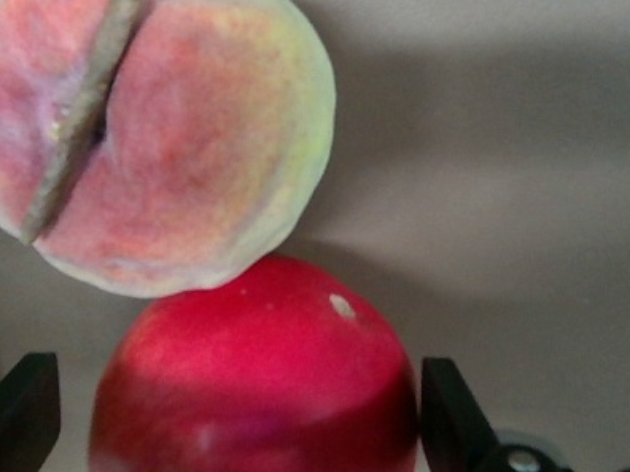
Checking alignment with the peach seen at (139, 97): does the arm go left or right?

left

What vertical jog, in the tool frame, puts the fingertips in line with the peach seen at (139, 97) in inches? Just the number. Positive means up.

2.9

